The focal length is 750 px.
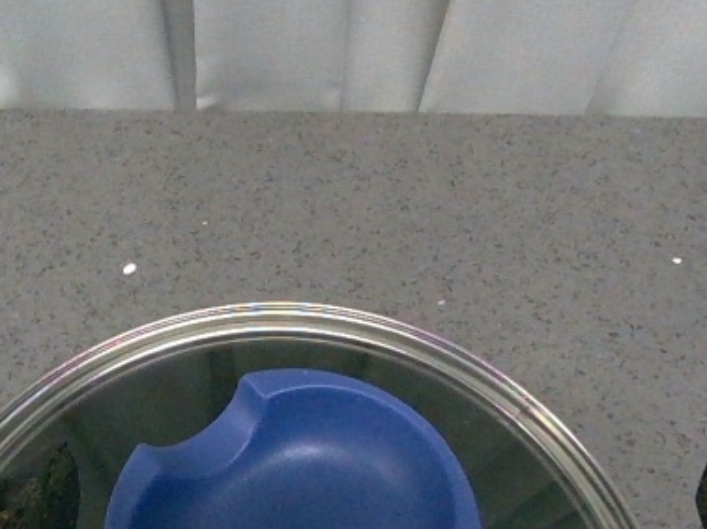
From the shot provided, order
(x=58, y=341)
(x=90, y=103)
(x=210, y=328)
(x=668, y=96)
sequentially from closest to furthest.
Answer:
(x=210, y=328) < (x=58, y=341) < (x=90, y=103) < (x=668, y=96)

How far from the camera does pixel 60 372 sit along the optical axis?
0.594ft

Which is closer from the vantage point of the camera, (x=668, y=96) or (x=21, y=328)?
(x=21, y=328)

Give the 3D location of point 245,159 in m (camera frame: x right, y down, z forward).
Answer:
(-0.055, -0.053, 0.387)

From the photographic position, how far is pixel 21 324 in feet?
0.99

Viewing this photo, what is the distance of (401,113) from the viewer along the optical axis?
0.43 m

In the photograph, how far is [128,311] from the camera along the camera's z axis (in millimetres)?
310

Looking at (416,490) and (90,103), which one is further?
(90,103)

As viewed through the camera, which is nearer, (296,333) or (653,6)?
(296,333)

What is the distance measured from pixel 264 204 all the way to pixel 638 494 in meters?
0.21

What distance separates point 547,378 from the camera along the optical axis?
1.011 ft

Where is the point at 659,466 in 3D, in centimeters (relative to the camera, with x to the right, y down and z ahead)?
(11.7, 7.8, 28.5)

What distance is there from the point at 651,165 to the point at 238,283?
238 mm

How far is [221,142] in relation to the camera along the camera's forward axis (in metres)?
0.39

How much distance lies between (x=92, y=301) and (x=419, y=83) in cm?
21.6

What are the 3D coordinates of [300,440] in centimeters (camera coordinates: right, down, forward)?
(-0.9, 3.1, 12.9)

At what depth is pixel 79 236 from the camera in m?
0.34

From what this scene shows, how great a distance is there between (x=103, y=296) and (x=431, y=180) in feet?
0.57

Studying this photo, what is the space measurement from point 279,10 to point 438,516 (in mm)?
302

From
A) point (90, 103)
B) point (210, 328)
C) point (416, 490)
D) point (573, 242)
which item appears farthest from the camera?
point (90, 103)

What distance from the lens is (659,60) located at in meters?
0.43

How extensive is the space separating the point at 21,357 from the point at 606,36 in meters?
0.32

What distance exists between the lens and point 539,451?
17.8 cm
